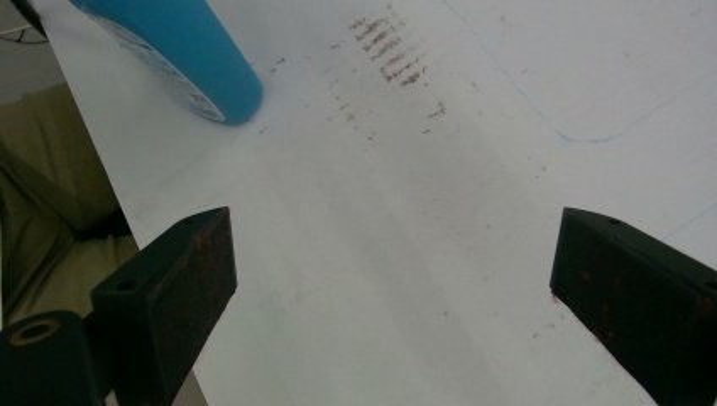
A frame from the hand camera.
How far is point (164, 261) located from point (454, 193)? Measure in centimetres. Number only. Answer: 19.3
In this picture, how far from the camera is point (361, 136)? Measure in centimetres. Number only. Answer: 24.9
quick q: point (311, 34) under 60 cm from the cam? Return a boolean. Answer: true
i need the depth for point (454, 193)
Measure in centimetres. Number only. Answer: 23.4
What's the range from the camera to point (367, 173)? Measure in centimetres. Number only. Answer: 24.2
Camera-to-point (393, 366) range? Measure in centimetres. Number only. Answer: 21.4
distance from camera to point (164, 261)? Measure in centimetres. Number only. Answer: 6.9
